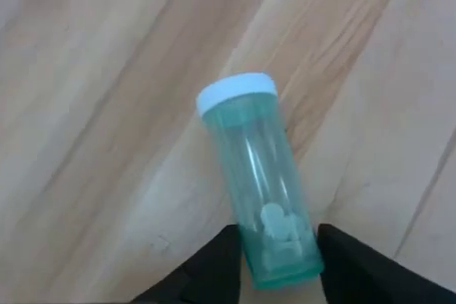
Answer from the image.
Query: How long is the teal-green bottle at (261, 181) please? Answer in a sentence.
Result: The span of the teal-green bottle at (261, 181) along its longest direction is 6.5 cm.
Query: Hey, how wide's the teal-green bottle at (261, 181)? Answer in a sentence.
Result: The teal-green bottle at (261, 181) measures 2.3 cm across.
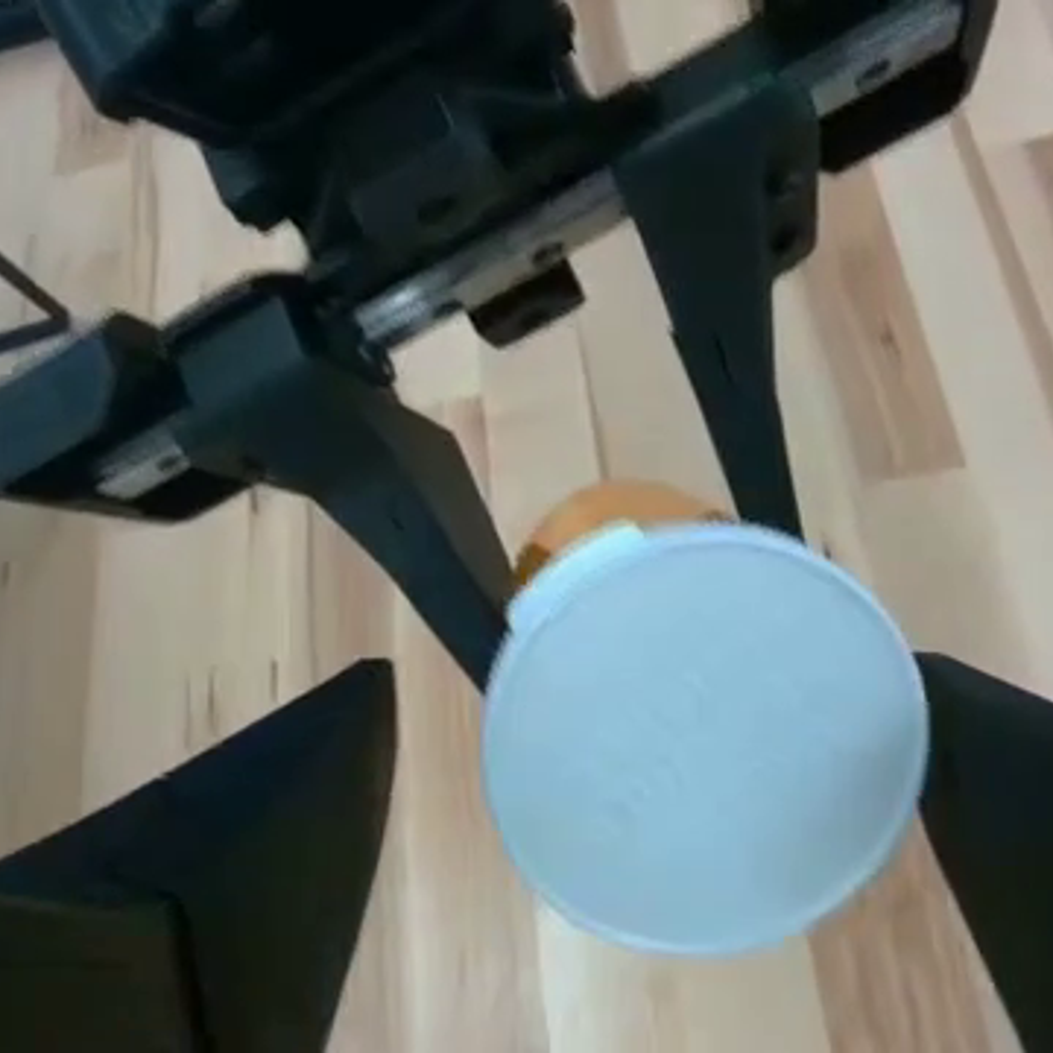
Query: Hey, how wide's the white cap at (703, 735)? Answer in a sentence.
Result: The white cap at (703, 735) measures 4.4 cm across.
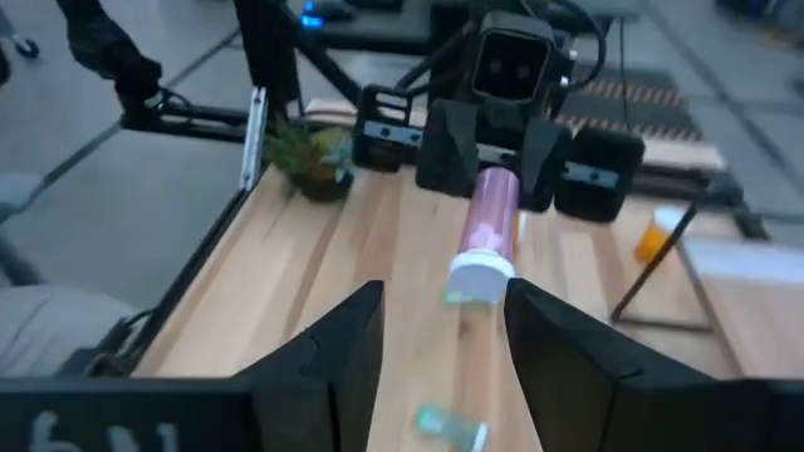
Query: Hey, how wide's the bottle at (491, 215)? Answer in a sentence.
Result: The bottle at (491, 215) measures 2.3 cm across.
